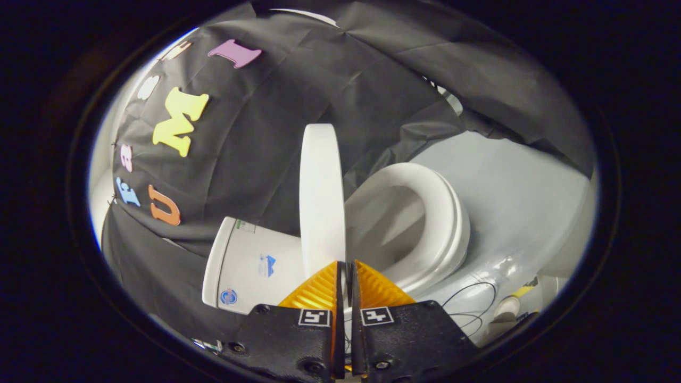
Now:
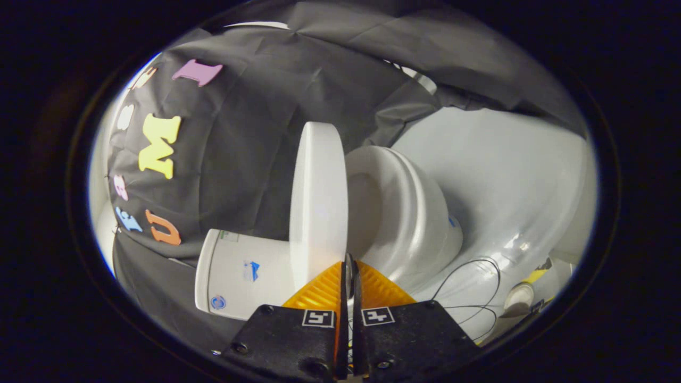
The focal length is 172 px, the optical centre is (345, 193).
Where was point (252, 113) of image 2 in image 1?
[284, 105]
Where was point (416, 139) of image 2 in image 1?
[436, 156]
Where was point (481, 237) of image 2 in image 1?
[484, 253]
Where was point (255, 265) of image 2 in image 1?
[271, 259]
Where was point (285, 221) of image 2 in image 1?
[295, 216]
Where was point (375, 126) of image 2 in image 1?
[399, 138]
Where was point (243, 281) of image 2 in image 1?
[258, 275]
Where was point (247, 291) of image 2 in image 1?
[261, 287]
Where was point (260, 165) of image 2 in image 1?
[281, 158]
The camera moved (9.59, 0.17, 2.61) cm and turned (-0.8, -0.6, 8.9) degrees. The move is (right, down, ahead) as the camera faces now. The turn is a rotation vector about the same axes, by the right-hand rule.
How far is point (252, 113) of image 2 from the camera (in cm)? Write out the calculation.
In image 1: (284, 105)
Lens distortion: too large to triangulate
Depth by eye: about 70.2 cm
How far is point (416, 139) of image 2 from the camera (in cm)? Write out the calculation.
In image 1: (436, 156)
Lens distortion: too large to triangulate
Depth by eye: about 75.8 cm
